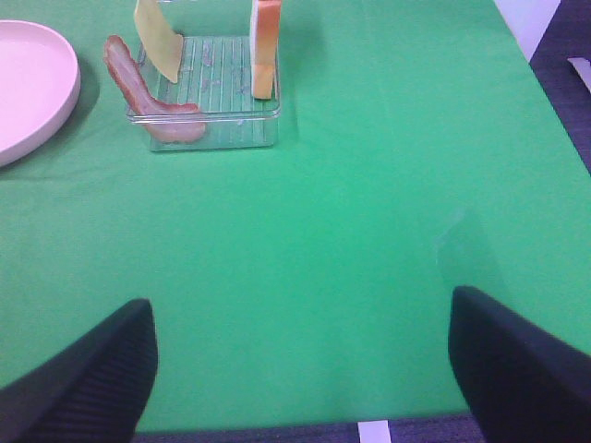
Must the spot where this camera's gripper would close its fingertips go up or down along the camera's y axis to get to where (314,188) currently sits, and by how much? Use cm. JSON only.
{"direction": "up", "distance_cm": 4.6}

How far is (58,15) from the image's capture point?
1.825ft

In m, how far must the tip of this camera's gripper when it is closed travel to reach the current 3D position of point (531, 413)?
0.056

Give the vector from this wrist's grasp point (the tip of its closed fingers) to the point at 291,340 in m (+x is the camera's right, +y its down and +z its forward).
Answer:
(-0.003, 0.068, 0.216)

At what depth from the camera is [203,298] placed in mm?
354

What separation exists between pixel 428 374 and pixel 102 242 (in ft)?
0.892

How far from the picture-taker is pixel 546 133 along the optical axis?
45.0cm

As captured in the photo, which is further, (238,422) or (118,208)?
(118,208)

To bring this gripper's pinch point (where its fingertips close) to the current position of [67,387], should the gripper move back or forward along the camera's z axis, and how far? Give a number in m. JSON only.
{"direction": "back", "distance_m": 0.042}

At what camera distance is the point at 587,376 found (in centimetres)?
7.6

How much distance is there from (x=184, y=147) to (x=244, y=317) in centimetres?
17.9

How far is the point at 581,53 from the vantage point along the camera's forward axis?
67.98 inches

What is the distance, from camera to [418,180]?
41.9cm

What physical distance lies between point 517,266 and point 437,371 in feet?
0.370

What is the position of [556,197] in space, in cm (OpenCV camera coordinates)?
(22.9, -0.7, 40.8)

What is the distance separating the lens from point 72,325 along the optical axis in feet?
1.125

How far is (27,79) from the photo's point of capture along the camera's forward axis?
1.509ft

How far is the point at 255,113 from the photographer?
0.410m

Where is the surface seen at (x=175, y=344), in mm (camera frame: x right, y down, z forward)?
(-86, 101, 335)

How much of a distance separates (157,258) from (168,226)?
0.031 metres

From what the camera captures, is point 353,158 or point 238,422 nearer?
point 238,422

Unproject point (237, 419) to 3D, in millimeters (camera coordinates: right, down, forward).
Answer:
(-38, 142, 307)

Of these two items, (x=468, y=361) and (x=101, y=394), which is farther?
(x=468, y=361)

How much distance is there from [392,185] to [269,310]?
16.0cm

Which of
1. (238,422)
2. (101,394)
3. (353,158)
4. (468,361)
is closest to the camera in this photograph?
(101,394)

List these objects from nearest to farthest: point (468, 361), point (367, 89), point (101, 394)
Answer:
point (101, 394)
point (468, 361)
point (367, 89)

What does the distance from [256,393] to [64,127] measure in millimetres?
316
